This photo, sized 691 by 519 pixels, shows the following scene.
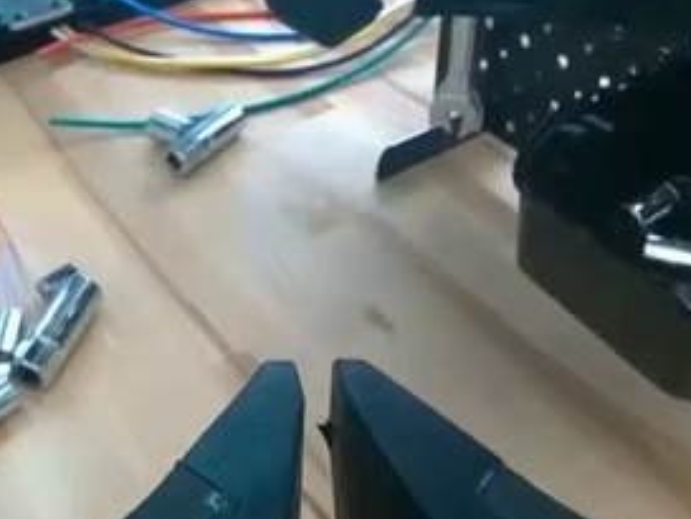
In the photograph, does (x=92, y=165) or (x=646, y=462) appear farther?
(x=92, y=165)

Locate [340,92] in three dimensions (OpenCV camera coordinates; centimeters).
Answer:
(-0.5, -11.1, 55.4)

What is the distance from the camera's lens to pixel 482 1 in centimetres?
22.7

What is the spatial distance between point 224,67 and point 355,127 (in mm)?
115

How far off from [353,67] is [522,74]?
16.9 centimetres

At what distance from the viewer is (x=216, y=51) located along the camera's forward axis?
595 millimetres

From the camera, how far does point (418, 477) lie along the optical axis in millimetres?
74

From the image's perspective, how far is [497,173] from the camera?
0.488m

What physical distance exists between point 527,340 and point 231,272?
0.493 feet

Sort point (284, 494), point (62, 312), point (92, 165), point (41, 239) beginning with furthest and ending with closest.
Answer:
point (92, 165) → point (41, 239) → point (62, 312) → point (284, 494)

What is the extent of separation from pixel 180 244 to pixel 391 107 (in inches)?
6.94

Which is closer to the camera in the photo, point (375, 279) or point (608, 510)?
point (608, 510)

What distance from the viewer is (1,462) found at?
0.342 meters

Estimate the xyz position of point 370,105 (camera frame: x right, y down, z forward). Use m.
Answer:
(0.015, -0.100, 0.543)

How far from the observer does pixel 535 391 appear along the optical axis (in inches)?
14.67

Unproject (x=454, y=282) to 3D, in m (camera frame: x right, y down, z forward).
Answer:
(0.053, 0.011, 0.422)

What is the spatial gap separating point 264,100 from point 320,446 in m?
0.275

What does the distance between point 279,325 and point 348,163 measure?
134mm

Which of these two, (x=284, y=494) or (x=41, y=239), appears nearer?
(x=284, y=494)

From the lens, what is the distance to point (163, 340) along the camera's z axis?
39.2 centimetres

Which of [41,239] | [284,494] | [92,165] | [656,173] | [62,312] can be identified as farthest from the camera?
[92,165]

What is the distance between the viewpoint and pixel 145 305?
41.0cm

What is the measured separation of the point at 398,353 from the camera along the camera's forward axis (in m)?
0.388
